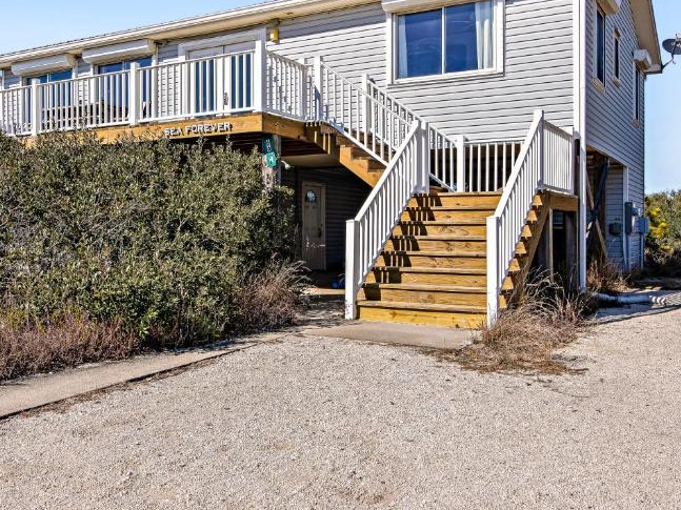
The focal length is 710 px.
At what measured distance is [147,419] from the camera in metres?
4.30

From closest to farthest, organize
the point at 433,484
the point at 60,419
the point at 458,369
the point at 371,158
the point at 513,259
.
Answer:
1. the point at 433,484
2. the point at 60,419
3. the point at 458,369
4. the point at 513,259
5. the point at 371,158

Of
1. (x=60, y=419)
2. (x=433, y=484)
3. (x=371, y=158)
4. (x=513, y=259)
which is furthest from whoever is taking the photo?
(x=371, y=158)

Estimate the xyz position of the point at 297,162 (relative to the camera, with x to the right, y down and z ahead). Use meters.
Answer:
(-0.87, -1.86, 14.23)

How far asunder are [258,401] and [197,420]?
1.87ft

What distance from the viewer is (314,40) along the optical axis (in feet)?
42.5

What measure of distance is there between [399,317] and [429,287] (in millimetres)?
481

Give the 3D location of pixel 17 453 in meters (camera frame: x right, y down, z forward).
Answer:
(-1.67, 1.03, 3.63)

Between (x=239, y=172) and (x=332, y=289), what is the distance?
4.13m

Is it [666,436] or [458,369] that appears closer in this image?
[666,436]

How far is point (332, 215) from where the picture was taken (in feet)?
55.8

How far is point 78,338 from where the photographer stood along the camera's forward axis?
574 centimetres

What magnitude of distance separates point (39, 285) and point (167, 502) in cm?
355

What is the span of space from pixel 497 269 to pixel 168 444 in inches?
182

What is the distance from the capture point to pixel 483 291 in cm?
791

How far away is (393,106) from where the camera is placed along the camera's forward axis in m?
11.5

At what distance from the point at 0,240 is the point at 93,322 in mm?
1881

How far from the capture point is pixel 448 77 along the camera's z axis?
38.7 ft

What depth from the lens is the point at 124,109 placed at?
12.0m

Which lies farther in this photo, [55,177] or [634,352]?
[55,177]

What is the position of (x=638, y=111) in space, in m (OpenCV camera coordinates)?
(6.82, -3.30, 16.75)

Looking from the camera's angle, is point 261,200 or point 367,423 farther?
point 261,200

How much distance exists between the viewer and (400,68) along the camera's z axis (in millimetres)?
12208
